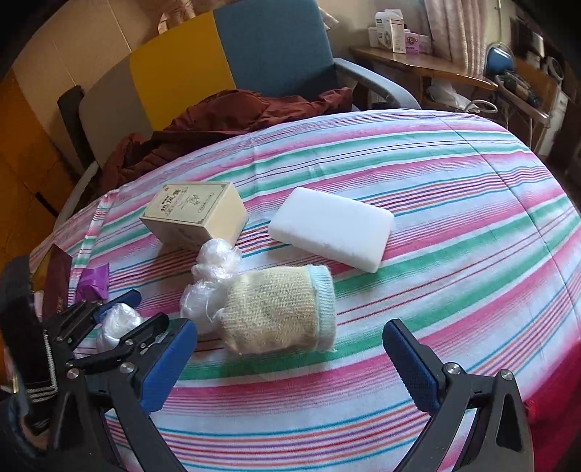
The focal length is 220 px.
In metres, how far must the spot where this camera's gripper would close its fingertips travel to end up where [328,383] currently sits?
0.056

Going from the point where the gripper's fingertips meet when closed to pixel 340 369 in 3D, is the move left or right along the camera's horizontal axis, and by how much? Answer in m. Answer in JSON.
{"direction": "right", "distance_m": 0.033}

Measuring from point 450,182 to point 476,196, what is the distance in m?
0.037

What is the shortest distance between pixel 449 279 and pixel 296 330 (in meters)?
0.131

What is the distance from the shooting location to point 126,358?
0.121 m

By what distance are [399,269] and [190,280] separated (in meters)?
0.186

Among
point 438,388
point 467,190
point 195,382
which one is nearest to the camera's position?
point 438,388

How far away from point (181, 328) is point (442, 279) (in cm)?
18.7

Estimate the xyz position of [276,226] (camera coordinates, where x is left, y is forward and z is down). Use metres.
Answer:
(0.011, 0.188, -0.024)

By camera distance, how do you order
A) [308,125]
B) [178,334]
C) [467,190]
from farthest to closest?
[308,125], [467,190], [178,334]

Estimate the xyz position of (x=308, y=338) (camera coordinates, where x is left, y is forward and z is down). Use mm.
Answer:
(-11, 125, 49)

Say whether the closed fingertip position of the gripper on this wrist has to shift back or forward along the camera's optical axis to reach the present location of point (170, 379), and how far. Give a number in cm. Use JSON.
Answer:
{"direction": "back", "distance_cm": 5.4}

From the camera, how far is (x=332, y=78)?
2.063ft

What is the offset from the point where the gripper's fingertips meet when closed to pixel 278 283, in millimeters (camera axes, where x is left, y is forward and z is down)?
(8, 4, -19)

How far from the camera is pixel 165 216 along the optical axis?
0.589 ft

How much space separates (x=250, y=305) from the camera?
0.422 ft

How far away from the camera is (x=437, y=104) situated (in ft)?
1.853

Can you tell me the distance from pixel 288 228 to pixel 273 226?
0.043ft

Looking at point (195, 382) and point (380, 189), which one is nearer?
point (195, 382)

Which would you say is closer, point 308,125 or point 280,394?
point 280,394

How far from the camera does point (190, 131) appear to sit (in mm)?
372

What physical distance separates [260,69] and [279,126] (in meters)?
0.530

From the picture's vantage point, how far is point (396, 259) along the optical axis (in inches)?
6.65

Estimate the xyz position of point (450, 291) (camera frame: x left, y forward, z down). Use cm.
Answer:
(-12.9, 14.4, 2.9)

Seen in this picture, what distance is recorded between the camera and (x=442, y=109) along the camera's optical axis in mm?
558

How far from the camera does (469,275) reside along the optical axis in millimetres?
145

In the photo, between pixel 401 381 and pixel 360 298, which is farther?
pixel 360 298
